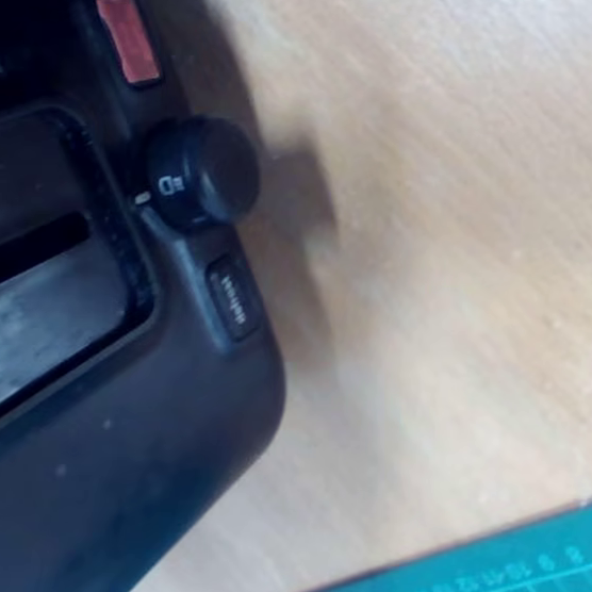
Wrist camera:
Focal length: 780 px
the round black dial width estimate: 3.4 cm
depth to the small red button: 22.7 cm
3D distance between the round black dial and the small red button: 4.2 cm
